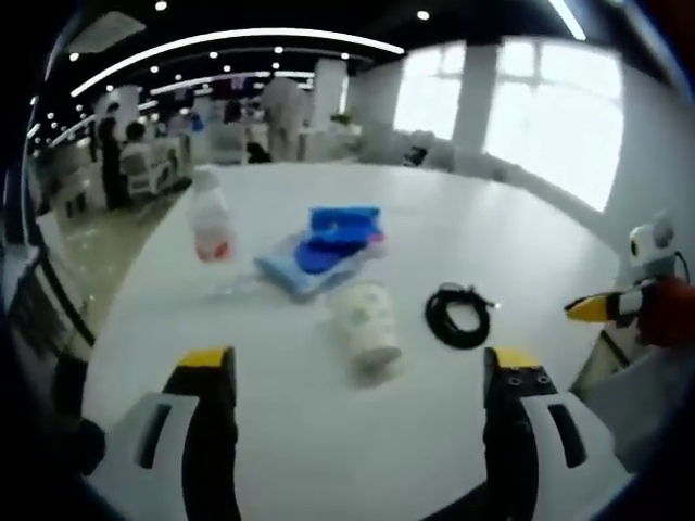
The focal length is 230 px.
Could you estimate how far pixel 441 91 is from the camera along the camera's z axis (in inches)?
112.36

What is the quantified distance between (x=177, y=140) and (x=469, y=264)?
12.200 feet

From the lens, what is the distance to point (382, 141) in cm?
225.5

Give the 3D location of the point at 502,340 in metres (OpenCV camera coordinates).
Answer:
(0.214, 0.125, 0.274)

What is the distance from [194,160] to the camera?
2.713 m

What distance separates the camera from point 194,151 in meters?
2.630

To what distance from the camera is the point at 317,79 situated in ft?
13.891

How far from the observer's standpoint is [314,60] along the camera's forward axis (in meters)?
4.039

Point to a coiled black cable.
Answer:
[458, 316]

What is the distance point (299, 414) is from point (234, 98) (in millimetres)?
3270

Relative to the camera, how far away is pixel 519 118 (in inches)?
71.43

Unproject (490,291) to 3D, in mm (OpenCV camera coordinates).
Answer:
(245, 66, 369)

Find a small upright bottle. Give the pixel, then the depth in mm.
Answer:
(212, 217), 222 mm

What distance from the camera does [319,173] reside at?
2.890 ft

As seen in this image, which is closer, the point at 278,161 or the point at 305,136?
the point at 278,161

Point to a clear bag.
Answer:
[327, 241]

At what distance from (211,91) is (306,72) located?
329.3 centimetres

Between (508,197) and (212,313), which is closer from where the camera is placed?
(212,313)

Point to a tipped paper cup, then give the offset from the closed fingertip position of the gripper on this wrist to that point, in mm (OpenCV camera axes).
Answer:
(367, 321), offset (13, 14, 95)

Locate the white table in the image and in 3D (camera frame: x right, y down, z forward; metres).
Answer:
(521, 249), at (0.484, -0.018, 0.552)

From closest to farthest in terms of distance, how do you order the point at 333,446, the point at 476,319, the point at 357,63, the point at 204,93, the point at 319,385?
1. the point at 333,446
2. the point at 319,385
3. the point at 476,319
4. the point at 204,93
5. the point at 357,63

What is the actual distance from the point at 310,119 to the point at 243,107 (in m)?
2.930
